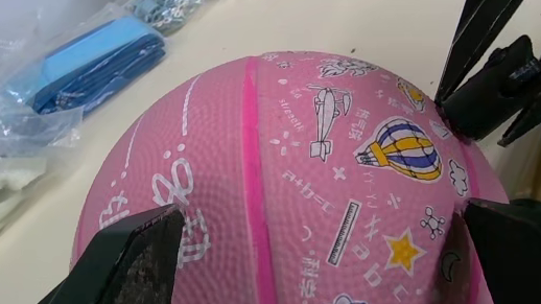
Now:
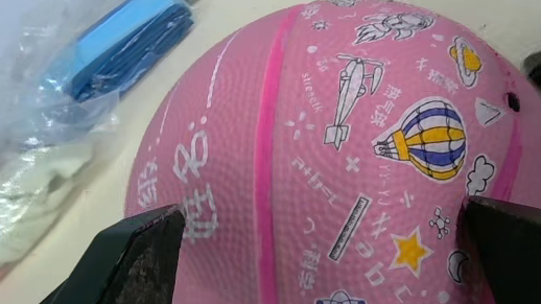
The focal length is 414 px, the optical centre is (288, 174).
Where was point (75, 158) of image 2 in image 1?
[28, 170]
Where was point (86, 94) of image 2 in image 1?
[48, 109]
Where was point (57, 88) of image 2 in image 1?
[19, 100]
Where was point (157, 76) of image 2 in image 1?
[123, 100]
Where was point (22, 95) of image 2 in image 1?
out of view
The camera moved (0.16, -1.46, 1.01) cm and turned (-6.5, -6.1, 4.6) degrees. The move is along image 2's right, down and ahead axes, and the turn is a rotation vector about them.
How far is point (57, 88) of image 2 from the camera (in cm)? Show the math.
Same point in image 1: (19, 100)
Lens distortion: too large to triangulate
Depth ≈ 43.1 cm
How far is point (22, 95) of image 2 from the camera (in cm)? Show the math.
Same point in image 1: out of view, so can't triangulate
Depth ≈ 43.6 cm
